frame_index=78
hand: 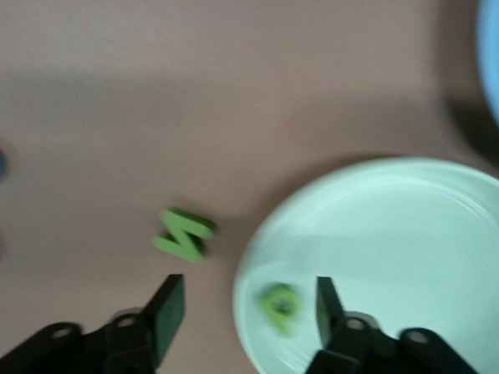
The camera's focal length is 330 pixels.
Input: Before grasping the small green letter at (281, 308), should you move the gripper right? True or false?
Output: True.
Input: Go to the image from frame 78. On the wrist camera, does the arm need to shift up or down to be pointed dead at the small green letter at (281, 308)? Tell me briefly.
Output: Head down to aim at the small green letter at (281, 308).
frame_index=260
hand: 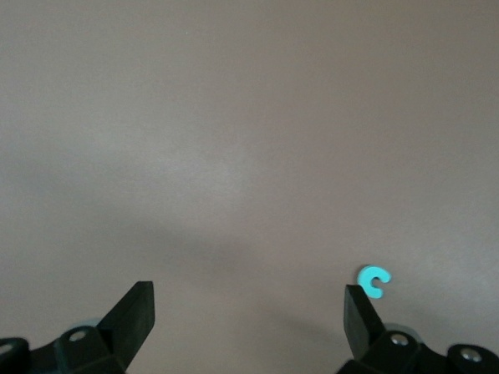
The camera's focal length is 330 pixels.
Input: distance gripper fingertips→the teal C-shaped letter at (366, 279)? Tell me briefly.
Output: It's 14.0 cm.
